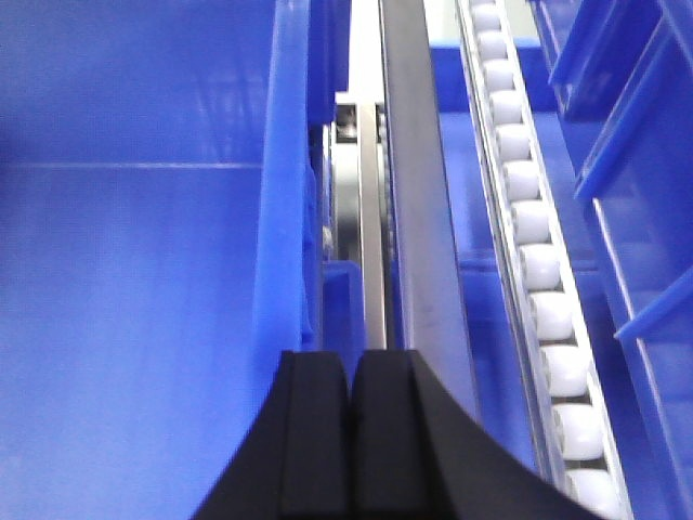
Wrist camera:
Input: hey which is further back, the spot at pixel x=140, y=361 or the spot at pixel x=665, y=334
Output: The spot at pixel x=140, y=361, I'd say.
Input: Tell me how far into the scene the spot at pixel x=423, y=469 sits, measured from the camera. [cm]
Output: Its depth is about 8.3 cm.
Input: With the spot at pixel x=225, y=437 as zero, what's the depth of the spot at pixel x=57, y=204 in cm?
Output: About 7.3 cm further away.
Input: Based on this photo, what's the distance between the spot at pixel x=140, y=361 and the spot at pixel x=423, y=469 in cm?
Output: About 27.4 cm apart.
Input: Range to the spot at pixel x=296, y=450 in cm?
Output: 8.3 cm, roughly.
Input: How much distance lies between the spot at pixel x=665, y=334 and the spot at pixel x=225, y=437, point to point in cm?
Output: 23.7 cm or so.
